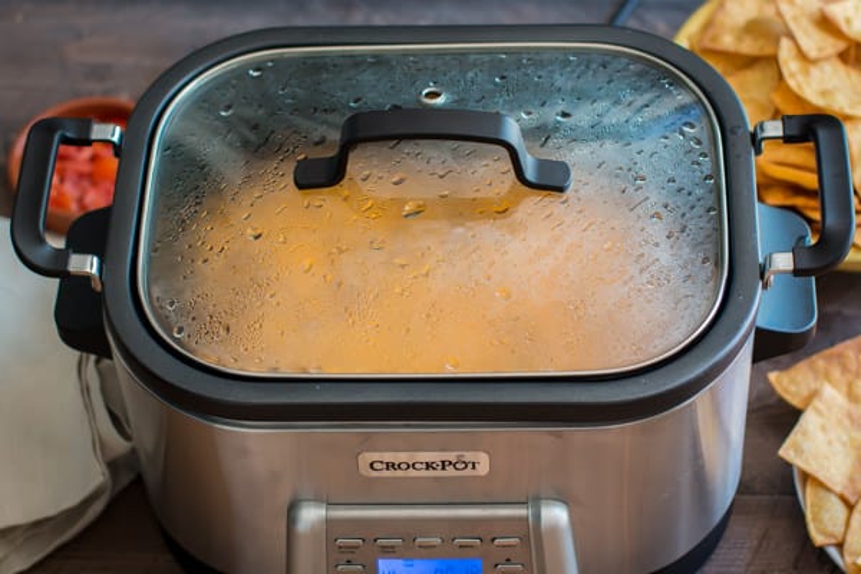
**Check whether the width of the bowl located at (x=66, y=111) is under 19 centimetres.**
Yes.

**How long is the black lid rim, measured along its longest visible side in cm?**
34.4

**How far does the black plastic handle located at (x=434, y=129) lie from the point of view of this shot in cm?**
104.7

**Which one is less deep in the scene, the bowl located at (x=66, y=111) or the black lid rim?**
black lid rim

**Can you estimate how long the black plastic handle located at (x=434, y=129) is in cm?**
14.7

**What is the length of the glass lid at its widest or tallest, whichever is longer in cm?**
32.1

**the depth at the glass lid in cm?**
107.7

